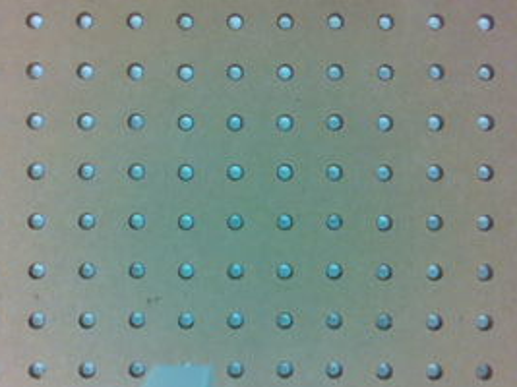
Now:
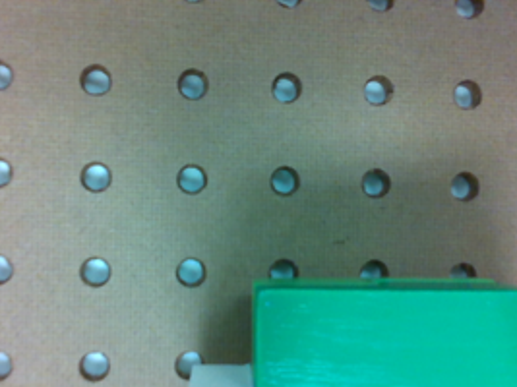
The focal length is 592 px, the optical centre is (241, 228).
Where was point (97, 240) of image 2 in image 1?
out of view
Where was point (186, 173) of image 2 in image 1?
out of view
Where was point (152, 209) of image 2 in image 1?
out of view
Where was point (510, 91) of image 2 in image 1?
out of view
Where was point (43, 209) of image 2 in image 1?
out of view
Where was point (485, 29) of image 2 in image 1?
out of view
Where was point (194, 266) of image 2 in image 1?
out of view
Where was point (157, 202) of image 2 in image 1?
out of view
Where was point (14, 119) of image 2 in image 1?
out of view
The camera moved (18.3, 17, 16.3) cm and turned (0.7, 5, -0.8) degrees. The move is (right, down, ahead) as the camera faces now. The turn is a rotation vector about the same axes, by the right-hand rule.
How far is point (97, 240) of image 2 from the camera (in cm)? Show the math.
Match in image 1: out of view, so can't triangulate
Estimated depth ≈ 15.9 cm
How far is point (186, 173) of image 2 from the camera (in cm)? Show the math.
Match in image 1: out of view, so can't triangulate
Estimated depth ≈ 16.2 cm
